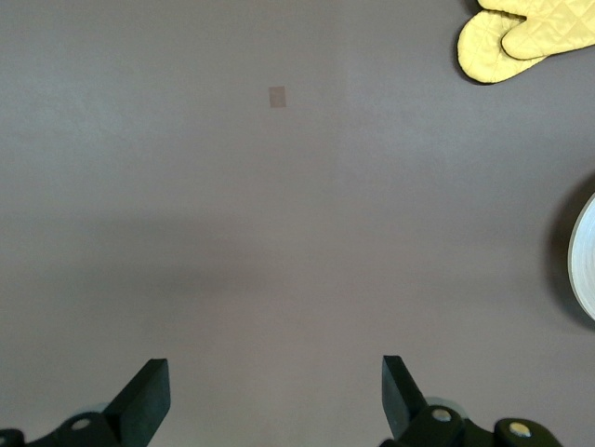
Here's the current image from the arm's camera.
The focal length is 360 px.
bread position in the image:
Not in the image
the surface at 579,76 z distance from camera (cm):
52.9
the surface at 300,39 depth (from camera) (cm):
52.0
the yellow oven mitt at 521,37 depth (from camera) (cm):
49.6
